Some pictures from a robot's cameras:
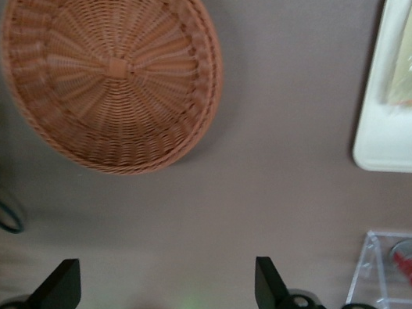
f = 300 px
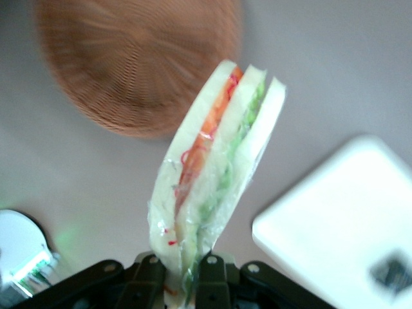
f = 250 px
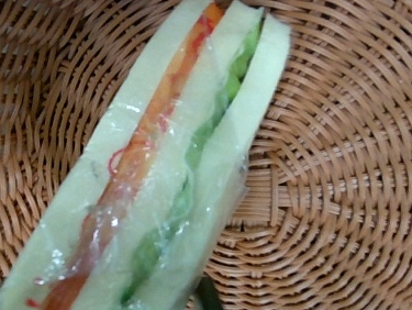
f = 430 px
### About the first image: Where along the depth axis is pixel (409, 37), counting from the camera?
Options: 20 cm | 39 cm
39 cm

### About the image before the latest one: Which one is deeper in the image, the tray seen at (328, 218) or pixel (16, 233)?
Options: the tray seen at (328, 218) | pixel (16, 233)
pixel (16, 233)

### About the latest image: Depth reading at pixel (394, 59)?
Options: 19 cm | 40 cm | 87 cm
19 cm

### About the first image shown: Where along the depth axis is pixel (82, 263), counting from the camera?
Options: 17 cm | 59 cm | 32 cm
59 cm

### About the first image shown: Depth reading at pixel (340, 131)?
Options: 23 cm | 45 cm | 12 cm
45 cm

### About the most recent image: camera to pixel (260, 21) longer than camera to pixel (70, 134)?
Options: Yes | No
No

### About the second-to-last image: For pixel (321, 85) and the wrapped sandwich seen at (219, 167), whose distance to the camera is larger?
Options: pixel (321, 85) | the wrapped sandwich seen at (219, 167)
pixel (321, 85)

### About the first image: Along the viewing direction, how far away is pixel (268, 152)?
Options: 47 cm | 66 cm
47 cm

